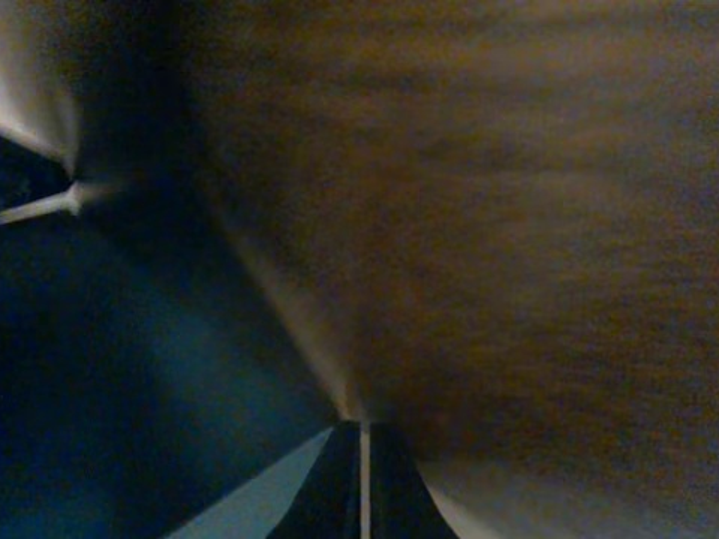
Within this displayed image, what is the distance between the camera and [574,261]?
0.053m

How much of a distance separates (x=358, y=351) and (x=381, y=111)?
0.044 meters

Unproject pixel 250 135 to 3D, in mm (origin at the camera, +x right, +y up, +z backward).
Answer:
(-21, 26, -94)

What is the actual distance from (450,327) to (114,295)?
12.5cm

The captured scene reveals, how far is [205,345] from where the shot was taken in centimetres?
13.7

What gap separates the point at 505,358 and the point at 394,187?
0.028m

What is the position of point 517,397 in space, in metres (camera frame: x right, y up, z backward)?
(0.022, -0.018, -0.066)

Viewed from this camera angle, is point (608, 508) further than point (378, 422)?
No

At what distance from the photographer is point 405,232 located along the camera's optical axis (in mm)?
71

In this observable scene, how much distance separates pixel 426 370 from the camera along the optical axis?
0.258 feet

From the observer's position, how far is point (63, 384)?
12.9 cm

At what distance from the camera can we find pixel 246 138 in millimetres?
96

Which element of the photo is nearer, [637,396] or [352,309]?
[637,396]

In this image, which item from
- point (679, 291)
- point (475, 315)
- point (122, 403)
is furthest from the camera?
point (122, 403)

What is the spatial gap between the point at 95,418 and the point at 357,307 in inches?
3.11

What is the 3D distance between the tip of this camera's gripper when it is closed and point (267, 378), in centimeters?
3.9

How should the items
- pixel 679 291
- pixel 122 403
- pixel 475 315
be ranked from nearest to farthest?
1. pixel 679 291
2. pixel 475 315
3. pixel 122 403

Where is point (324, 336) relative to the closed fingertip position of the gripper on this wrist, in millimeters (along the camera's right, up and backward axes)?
(-8, 21, -4)

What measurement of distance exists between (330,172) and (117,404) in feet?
0.285

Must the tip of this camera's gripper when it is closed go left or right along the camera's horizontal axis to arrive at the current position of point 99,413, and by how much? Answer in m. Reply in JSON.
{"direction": "left", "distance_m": 0.066}

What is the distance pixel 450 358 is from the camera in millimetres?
74

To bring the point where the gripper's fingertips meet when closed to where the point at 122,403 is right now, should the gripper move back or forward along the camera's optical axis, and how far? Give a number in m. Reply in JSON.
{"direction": "forward", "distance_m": 0.029}

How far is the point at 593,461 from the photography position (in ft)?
0.200

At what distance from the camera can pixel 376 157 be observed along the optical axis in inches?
2.76

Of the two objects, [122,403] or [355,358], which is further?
[122,403]

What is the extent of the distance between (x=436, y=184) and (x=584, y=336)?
2.6cm

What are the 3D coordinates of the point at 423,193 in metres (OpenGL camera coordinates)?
(0.009, 0.010, -0.066)
